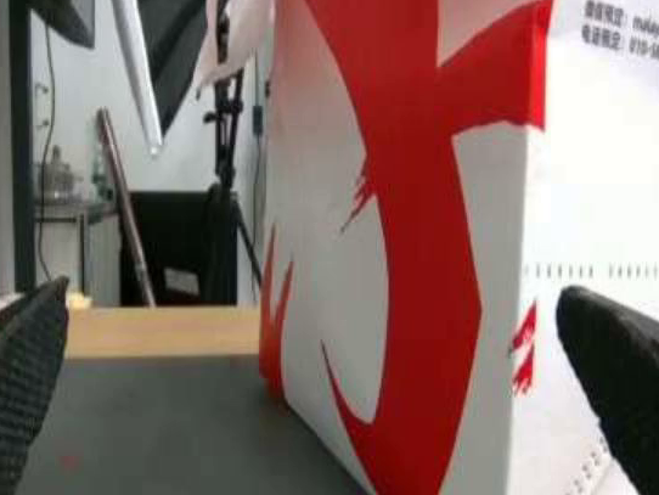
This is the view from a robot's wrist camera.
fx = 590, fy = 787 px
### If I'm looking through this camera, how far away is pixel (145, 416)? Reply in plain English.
The camera sees pixel (145, 416) at a depth of 39.2 centimeters.

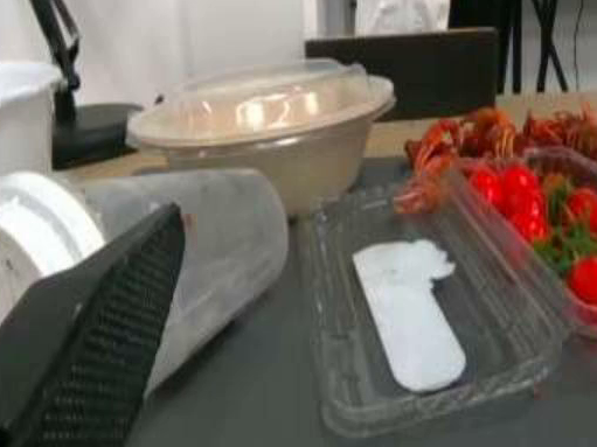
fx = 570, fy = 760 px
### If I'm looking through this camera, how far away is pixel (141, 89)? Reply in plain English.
The camera sees pixel (141, 89) at a depth of 80.8 centimeters.

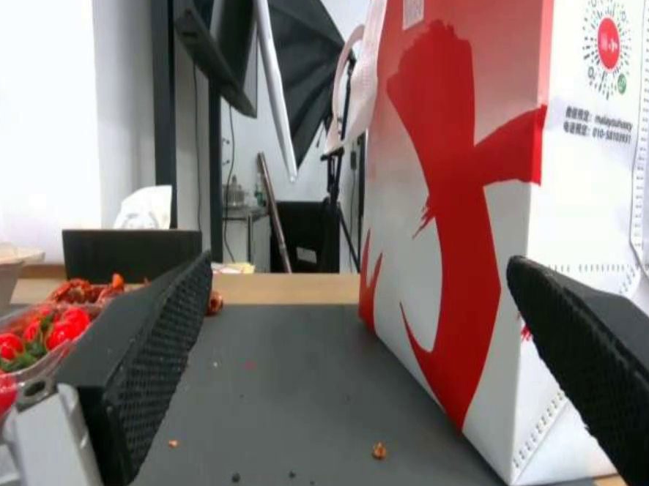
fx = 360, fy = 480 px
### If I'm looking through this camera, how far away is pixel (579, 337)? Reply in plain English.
The camera sees pixel (579, 337) at a depth of 8.6 centimeters.

